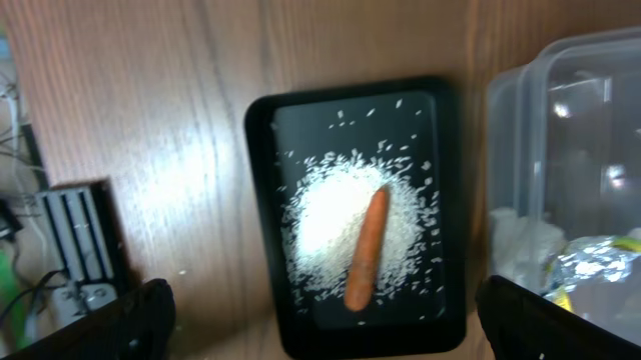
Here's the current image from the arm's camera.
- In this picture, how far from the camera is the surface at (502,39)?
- 12.0 inches
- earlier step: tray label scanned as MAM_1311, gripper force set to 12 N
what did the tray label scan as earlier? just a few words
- MAM_1311
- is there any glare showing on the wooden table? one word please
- yes
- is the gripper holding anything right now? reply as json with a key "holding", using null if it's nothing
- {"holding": null}
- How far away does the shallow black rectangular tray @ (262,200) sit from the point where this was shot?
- 12.9 inches
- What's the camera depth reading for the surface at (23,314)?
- 12.8 inches
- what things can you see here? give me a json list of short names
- ["black tray", "white rice-like grains", "orange carrot", "clear plastic bin", "wooden table", "power strip", "cables", "gripper fingers"]
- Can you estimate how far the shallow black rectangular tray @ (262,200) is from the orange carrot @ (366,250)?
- 4.5 inches
